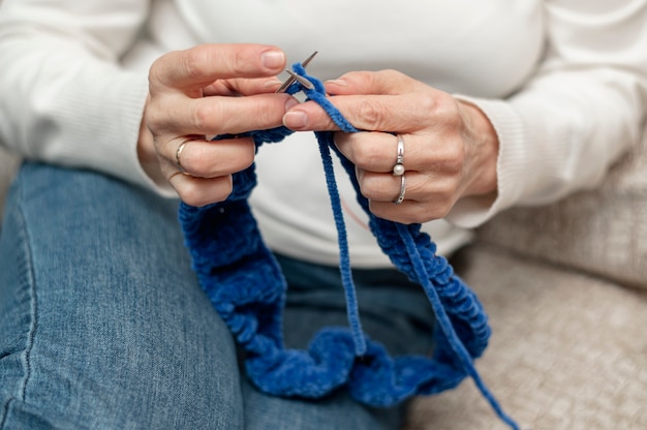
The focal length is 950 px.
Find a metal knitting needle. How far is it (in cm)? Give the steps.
Pixel: (294, 74)
Edge pixels: (281, 92), (317, 51)
Apparent size = √((317 - 281)² + (92 - 51)²) = 55 px
True size ≈ 2.6 cm
Depth = focal length · true size / apparent size = 950 · 2.6 / 55 = 44.9 cm
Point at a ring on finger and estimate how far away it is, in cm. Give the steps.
Pixel: (399, 157)
Edge pixels: (398, 175), (400, 135)
Apparent size = √((400 - 398)² + (175 - 135)²) = 40 px
True size ≈ 1.9 cm
Depth = focal length · true size / apparent size = 950 · 1.9 / 40 = 45.1 cm
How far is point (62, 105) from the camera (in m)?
0.573
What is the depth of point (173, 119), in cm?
45.9
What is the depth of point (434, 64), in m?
0.593
